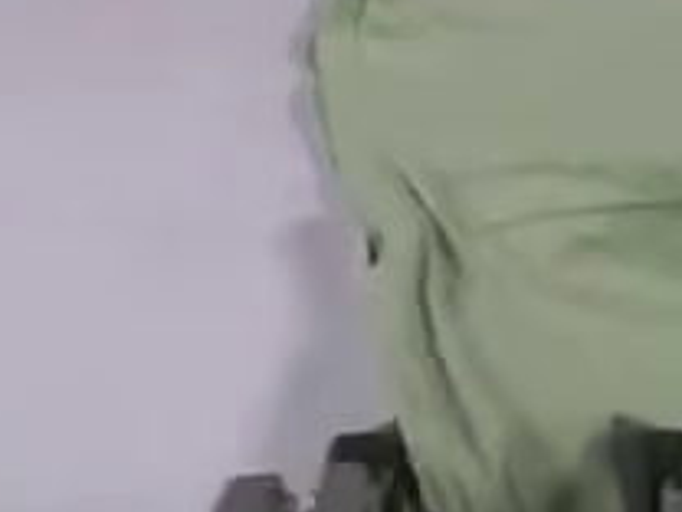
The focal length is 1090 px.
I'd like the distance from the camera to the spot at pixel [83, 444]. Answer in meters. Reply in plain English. The z-distance from the camera to the spot at pixel [83, 444] is 0.261 m.
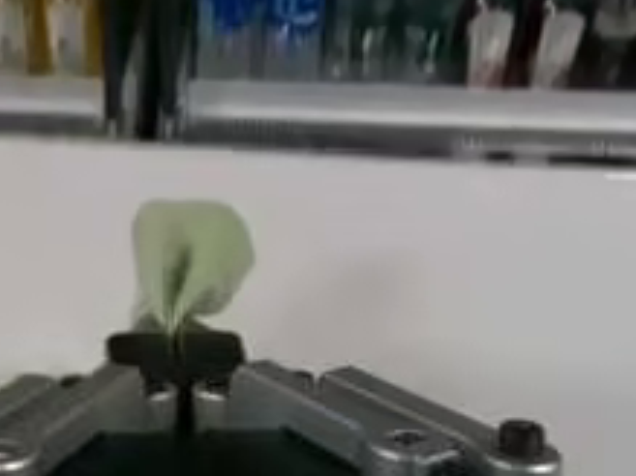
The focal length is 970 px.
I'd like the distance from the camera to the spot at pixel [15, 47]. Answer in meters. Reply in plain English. The z-distance from the camera to the spot at pixel [15, 47] is 1.101 m.
